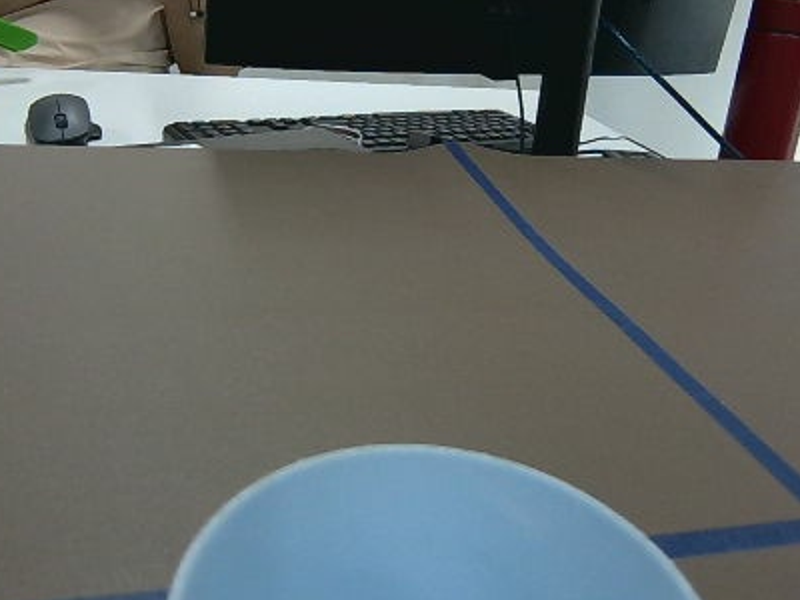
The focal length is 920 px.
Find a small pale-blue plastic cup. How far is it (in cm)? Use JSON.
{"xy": [385, 563], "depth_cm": 16.6}
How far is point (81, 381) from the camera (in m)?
0.331
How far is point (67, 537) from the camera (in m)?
0.255
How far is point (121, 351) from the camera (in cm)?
35.4
